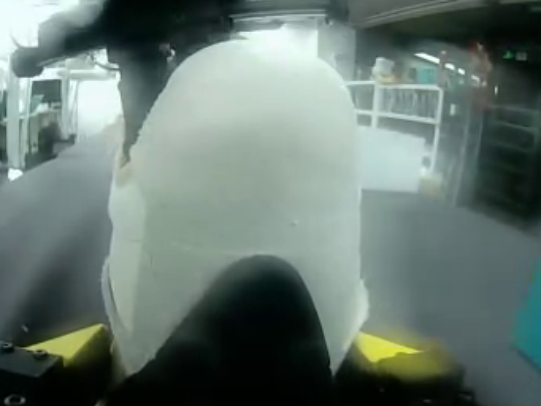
Judging by depth only, is the spot at pixel (489,367) nearer to the viewer than the spot at pixel (386,70)? Return a boolean. Answer: true
Judging by depth only, is the spot at pixel (430,243) nearer to the viewer than the spot at pixel (162,148)? Return a boolean. Answer: false
Judging by depth only, is the spot at pixel (94,173) nearer to the viewer than the spot at pixel (194,333)? Return a boolean. Answer: false
How far from the spot at pixel (386,70) is the spot at pixel (430,243)? In mm, please. Answer: 4222
Report the point-to-point distance between the spot at pixel (489,367) and the spot at pixel (194,333). In mm, please. Answer: 162
What's the range from the camera to the spot at pixel (330,227)? In mm, please. Answer: 78
The spot at pixel (162,148) from the spot at pixel (94,173), distance? In mm, please. Answer: 441
